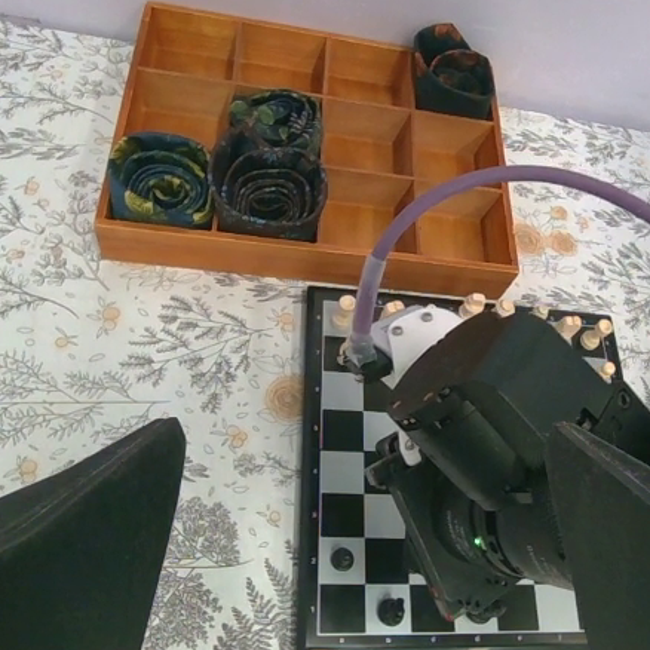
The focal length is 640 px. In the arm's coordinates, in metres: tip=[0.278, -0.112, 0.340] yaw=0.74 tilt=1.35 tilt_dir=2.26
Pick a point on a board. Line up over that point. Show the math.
Board: pixel (349, 518)
Going straight down, the gripper lands at: (271, 596)
Offset right in the image ≈ 0.051 m
Offset up in the image ≈ 0.053 m
Image right, in the arm's axes = (cos(yaw), sin(yaw)) = (cos(0.74), sin(0.74)) = (0.738, 0.674)
Image up, in the arm's axes = (-sin(yaw), cos(yaw)) = (-0.674, 0.738)
Move = offset right × image right + offset up × image up = 0.051 × (0.738, 0.674) + 0.053 × (-0.674, 0.738) = (0.002, 0.073) m
Goal = tip + move = (0.278, -0.112) + (0.002, 0.073) = (0.280, -0.039) m
Distance to move = √(0.002² + 0.073²) = 0.073 m
Lined up already (within 0.02 m)? 0.073 ≥ 0.02, so no
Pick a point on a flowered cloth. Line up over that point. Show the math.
Flowered cloth: pixel (158, 162)
Going straight down, the gripper lands at: (271, 596)
Offset right in the image ≈ -0.121 m
Offset up in the image ≈ 0.324 m
Image right, in the arm's axes = (cos(yaw), sin(yaw)) = (cos(0.74), sin(0.74)) = (0.738, 0.674)
Image up, in the arm's axes = (-sin(yaw), cos(yaw)) = (-0.674, 0.738)
Move = offset right × image right + offset up × image up = -0.121 × (0.738, 0.674) + 0.324 × (-0.674, 0.738) = (-0.308, 0.158) m
Goal = tip + move = (0.278, -0.112) + (-0.308, 0.158) = (-0.030, 0.046) m
Distance to move = √((-0.308)² + 0.158²) = 0.346 m
Lined up already (within 0.02 m)? 0.346 ≥ 0.02, so no
